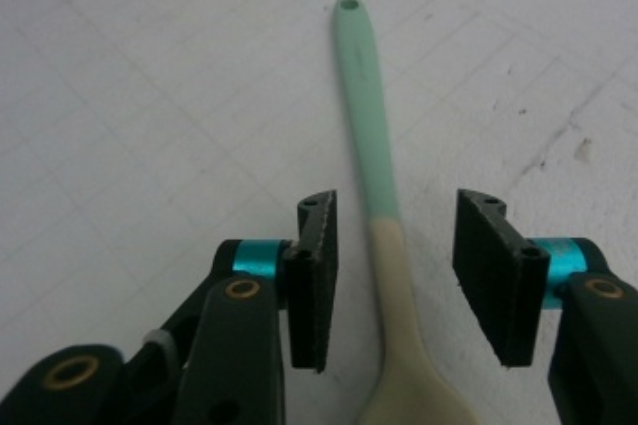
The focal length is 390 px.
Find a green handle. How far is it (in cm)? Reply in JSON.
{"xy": [355, 40], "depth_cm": 16.1}
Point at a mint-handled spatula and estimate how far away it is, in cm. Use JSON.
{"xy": [413, 400], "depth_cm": 10.4}
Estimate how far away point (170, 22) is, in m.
0.17
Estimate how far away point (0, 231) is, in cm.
12.7
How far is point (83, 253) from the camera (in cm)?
12.4
